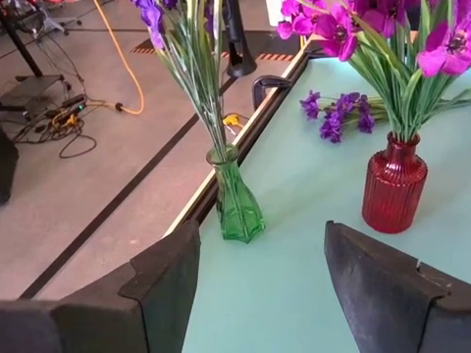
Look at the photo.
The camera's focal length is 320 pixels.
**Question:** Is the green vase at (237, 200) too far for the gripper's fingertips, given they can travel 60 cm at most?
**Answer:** no

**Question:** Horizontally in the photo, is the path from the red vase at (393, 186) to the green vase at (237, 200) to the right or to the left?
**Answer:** left

